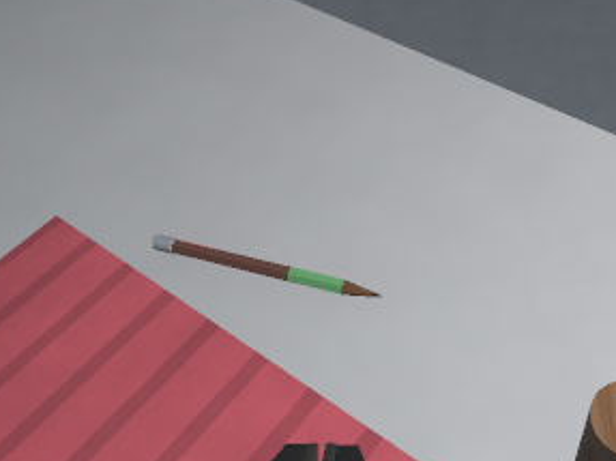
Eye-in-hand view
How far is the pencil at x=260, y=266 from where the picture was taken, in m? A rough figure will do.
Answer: Roughly 0.38 meters from the viewpoint.
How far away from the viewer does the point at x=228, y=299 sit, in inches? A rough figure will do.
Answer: Close to 15 inches.
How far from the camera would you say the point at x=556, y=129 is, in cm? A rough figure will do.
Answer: 41 centimeters from the camera.
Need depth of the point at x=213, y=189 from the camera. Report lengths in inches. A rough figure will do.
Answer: Close to 17 inches.
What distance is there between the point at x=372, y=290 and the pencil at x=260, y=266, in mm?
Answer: About 65 millimeters.
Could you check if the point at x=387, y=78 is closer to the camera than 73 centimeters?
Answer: Yes.
